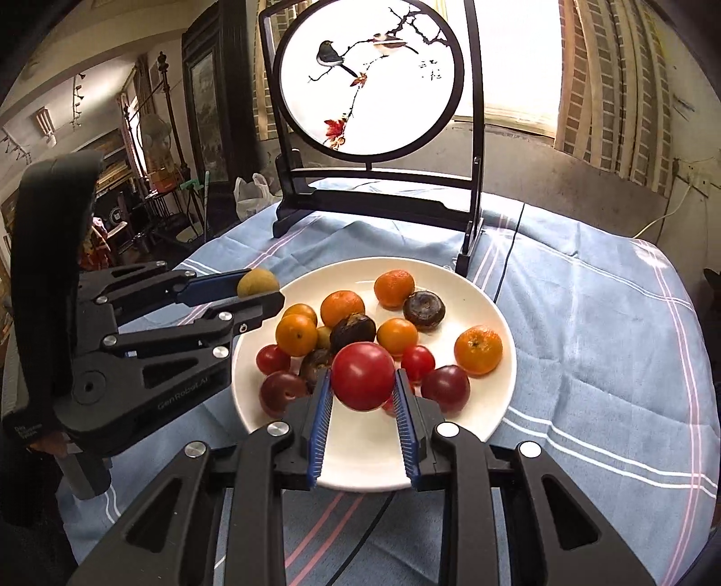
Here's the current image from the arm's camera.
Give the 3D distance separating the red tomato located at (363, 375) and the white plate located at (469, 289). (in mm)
Around 206 mm, point to point.
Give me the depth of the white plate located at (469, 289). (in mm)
It's about 277 mm away.
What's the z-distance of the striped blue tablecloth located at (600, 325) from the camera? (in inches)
That's 9.8 in.
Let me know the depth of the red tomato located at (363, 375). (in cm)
Depth: 11.1 cm.
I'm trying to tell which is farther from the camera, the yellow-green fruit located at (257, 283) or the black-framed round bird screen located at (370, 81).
The black-framed round bird screen is further away.
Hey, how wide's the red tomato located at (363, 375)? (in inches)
I'd put it at 1.1 in.
